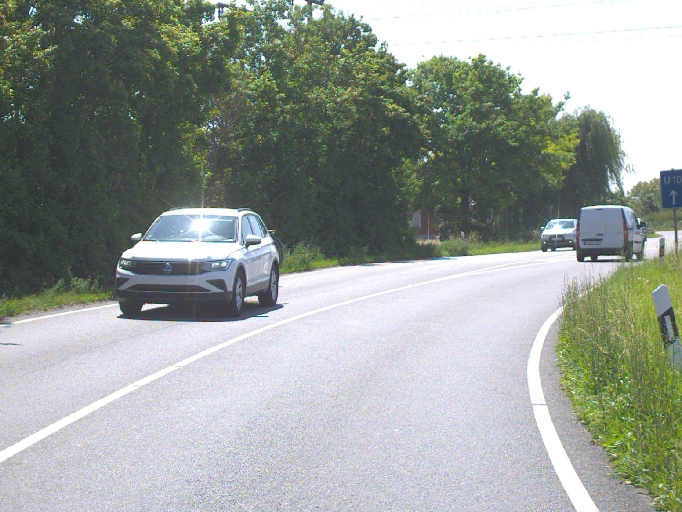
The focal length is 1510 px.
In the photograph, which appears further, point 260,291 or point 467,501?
point 260,291

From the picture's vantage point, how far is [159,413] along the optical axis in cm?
1189

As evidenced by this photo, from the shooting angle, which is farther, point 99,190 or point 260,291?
point 99,190

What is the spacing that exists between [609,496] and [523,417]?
346 centimetres

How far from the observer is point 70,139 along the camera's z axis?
29.5m

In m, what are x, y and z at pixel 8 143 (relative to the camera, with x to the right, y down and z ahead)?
(-6.02, -2.02, 27.11)

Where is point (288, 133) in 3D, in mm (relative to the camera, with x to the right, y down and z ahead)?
(-1564, -3586, 44404)

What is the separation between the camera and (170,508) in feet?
26.6

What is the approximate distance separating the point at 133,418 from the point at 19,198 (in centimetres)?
1601

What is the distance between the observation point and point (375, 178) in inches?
2154

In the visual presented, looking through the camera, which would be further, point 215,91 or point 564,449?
point 215,91

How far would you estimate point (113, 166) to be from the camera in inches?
1224

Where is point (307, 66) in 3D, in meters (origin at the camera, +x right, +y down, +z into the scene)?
(-1.05, -5.84, 46.70)

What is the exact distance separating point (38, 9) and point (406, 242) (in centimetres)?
2936

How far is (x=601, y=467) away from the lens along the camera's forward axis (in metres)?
9.60

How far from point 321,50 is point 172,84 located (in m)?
21.3

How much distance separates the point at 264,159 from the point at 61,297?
68.6 feet

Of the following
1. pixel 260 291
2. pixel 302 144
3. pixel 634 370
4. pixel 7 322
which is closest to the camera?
pixel 634 370

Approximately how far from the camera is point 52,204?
30059 millimetres

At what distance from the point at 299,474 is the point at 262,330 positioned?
1097cm

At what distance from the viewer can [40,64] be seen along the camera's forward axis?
27.8 m

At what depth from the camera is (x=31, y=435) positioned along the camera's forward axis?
10660 millimetres

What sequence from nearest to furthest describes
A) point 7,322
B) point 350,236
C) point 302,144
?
point 7,322 → point 302,144 → point 350,236
